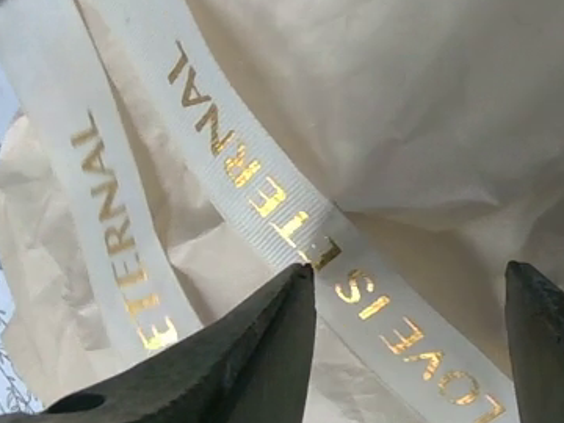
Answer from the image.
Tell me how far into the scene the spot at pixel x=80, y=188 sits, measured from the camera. 18.2 cm
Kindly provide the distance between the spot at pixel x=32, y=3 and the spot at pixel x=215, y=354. 12.3 cm
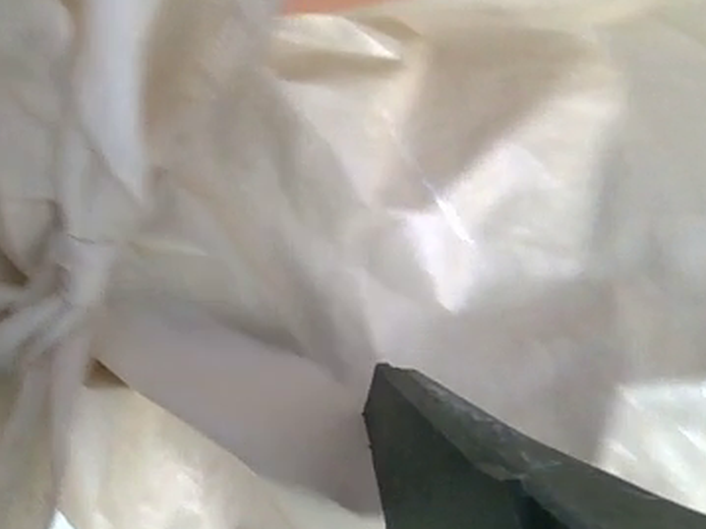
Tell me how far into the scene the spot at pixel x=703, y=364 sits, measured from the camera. 15.4 cm
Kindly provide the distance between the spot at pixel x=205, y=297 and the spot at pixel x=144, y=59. 4.3 cm
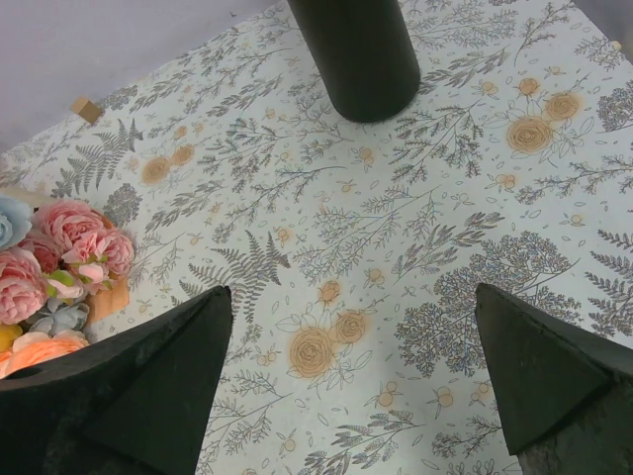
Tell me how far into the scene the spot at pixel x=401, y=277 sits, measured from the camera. 37.3 cm
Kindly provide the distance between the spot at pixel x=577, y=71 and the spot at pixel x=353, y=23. 22.0 cm
